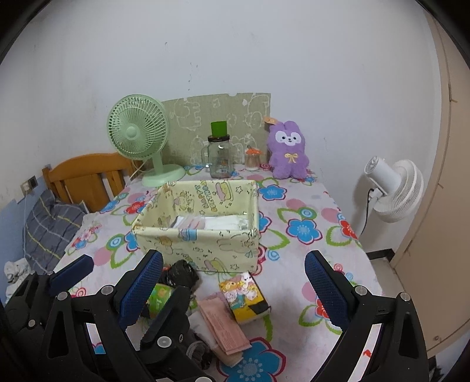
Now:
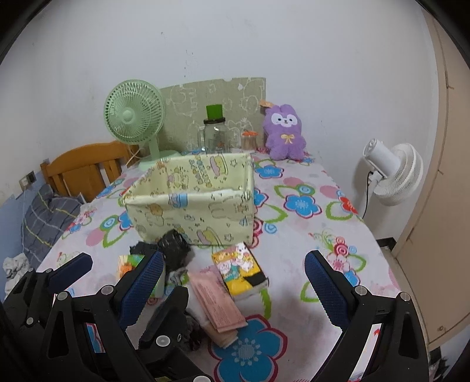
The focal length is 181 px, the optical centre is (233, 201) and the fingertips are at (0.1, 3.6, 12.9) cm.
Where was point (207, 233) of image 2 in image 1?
[214, 262]
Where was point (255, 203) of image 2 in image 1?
[259, 231]
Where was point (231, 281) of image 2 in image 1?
[237, 309]
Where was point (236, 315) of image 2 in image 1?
[241, 339]
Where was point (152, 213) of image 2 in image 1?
[162, 244]
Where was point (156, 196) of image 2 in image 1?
[165, 229]
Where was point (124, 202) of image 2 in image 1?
[134, 230]
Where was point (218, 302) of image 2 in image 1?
[226, 327]
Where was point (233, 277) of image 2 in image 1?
[239, 306]
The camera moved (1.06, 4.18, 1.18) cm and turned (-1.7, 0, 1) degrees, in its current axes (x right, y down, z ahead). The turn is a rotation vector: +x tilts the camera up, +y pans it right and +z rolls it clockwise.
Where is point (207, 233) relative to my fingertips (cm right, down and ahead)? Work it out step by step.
Same point in image 1: (214, 262)
Lens distortion: too large to triangulate
Depth by eye ≈ 26.4 cm
Right of the camera = (x - centre x) · depth / focal length = (207 - 233) · 26.4 / 181 = -3.8 cm
Down from the camera = (y - centre y) · depth / focal length = (233 - 201) · 26.4 / 181 = 4.7 cm
Offset = (right, down, depth) - fingertips = (-3.8, 4.7, 26.4) - (0.1, 3.6, 12.9) = (-3.9, 1.1, 13.5) cm
If I closed now, would that point be between the fingertips? no
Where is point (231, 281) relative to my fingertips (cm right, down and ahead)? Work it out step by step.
Same point in image 1: (237, 309)
Lens distortion: too large to triangulate
Depth by eye ≈ 20.4 cm
Right of the camera ≈ -0.2 cm
Down from the camera ≈ 9.7 cm
Offset = (right, down, depth) - fingertips = (-0.2, 9.7, 20.4) - (0.1, 3.6, 12.9) = (-0.3, 6.1, 7.5) cm
If I closed now, would that point be between the fingertips? no
